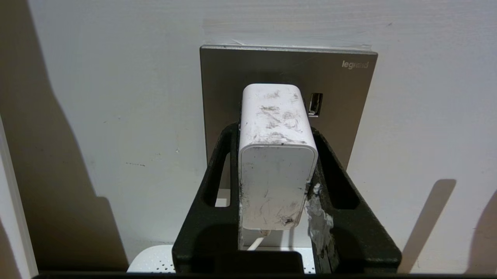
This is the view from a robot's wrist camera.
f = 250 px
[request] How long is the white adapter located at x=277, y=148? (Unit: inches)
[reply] It measures roughly 2.7 inches.
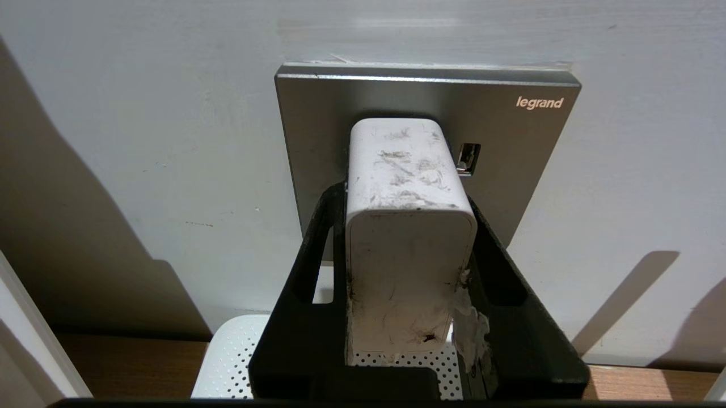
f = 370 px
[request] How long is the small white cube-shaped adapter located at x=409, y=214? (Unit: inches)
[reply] It measures roughly 2.9 inches.
